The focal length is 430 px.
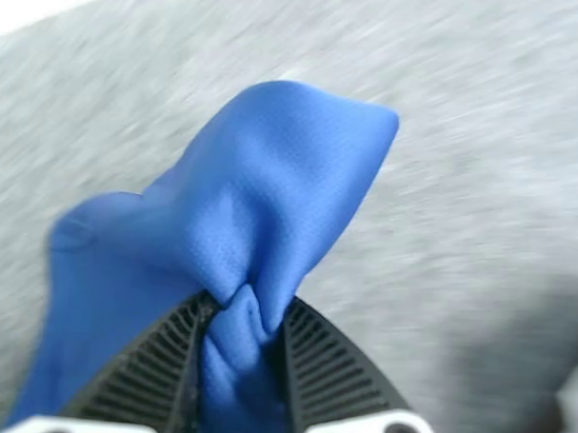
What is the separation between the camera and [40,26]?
33.8 cm

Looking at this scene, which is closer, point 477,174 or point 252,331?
point 252,331

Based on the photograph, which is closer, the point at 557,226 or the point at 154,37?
the point at 557,226

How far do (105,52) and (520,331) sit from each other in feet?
1.097

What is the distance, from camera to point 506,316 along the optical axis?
240 mm

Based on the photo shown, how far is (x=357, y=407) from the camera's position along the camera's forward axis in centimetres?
8.3

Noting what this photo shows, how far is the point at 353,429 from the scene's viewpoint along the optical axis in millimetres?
76

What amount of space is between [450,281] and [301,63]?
184 mm

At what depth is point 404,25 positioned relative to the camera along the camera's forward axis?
0.330 meters

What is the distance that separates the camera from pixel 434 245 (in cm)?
25.6

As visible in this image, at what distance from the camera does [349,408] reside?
83 mm

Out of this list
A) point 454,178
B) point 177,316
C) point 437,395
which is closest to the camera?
point 177,316

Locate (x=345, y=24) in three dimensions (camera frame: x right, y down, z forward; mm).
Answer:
(43, -147, 331)

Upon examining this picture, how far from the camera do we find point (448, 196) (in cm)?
26.9

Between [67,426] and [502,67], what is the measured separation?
1.100ft

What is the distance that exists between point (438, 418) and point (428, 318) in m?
0.049

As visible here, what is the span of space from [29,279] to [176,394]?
0.669 ft

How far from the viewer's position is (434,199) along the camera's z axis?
0.268m

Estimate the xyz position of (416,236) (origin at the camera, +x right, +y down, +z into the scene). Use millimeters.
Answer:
(76, 12, 258)

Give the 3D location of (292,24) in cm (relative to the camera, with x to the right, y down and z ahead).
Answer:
(0.3, -14.8, 33.2)

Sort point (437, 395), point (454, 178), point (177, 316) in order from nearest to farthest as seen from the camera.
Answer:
point (177, 316)
point (437, 395)
point (454, 178)

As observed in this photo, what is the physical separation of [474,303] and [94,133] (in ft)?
0.860

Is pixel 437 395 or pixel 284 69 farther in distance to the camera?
pixel 284 69
